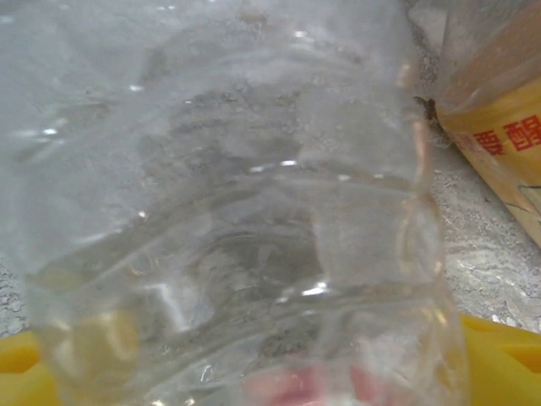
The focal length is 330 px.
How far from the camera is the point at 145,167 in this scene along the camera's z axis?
0.09 meters

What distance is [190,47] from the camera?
0.306 ft

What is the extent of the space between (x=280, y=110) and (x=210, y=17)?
3.3cm

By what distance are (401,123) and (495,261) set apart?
0.06 meters

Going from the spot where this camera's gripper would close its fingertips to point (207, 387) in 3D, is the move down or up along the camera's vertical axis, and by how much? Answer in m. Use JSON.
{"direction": "down", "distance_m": 0.020}

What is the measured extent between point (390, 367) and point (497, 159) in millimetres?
60

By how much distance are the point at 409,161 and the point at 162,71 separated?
78 millimetres

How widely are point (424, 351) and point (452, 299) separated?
27 millimetres

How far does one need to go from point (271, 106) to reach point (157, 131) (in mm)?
33

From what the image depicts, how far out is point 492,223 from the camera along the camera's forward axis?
10.9 cm

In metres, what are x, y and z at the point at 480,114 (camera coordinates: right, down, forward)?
(0.044, -0.019, 0.070)

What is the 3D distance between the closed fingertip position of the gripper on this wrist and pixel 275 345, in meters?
0.01

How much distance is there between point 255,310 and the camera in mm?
99

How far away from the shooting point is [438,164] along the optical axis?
10.5cm

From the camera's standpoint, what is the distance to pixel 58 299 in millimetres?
91

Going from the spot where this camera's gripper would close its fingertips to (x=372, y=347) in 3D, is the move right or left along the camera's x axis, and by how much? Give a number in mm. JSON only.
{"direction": "right", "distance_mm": 26}

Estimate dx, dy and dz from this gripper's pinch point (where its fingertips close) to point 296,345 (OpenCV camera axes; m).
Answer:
(0.005, 0.009, 0.009)

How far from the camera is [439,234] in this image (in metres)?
0.11

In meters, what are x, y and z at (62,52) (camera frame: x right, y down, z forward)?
(-0.057, -0.041, 0.089)

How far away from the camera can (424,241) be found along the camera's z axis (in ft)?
0.35

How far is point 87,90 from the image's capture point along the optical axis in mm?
90

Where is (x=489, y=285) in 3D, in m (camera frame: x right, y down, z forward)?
(0.072, 0.027, 0.110)
